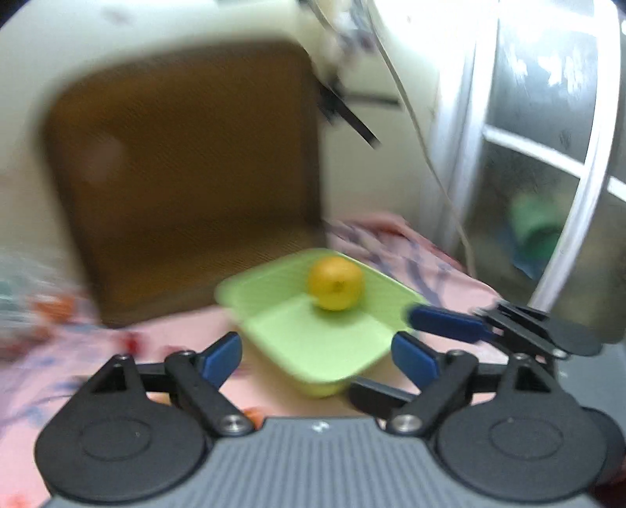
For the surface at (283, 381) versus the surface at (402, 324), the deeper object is the surface at (402, 324).
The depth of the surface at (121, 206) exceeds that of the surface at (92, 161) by 4.9 cm.
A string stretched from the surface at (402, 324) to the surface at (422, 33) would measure 50.8 cm.
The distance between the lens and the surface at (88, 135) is 23.2 cm.
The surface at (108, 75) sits 20.9 cm from the camera.
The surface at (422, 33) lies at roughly 37.8 cm from the camera.
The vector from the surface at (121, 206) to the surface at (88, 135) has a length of 10.5 cm.
